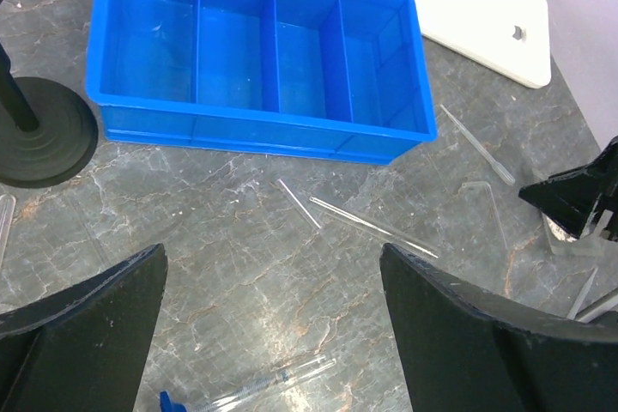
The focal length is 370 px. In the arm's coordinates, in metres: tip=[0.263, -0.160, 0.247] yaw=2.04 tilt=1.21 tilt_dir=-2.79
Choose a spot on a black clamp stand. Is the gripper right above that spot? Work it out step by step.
Black clamp stand: pixel (27, 122)
Going straight down, the gripper lands at: (203, 296)
Error right in the picture ≈ -0.165 m
Error up in the picture ≈ 0.143 m
Picture right, in the arm's axes = (cos(yaw), sin(yaw)) = (cos(2.04), sin(2.04)) = (-0.452, 0.892)
Picture up, in the arm's axes = (-sin(yaw), cos(yaw)) = (-0.892, -0.452)
Move = error right * picture right + error up * picture up = -0.165 * (-0.452, 0.892) + 0.143 * (-0.892, -0.452) = (-0.053, -0.212) m
Goal = tip + move = (0.263, -0.160) + (-0.053, -0.212) = (0.210, -0.372) m
Length of the move = sqrt((-0.053)^2 + (-0.212)^2) = 0.219 m
Lined up (within 0.02 m)? 0.219 >= 0.02, so no
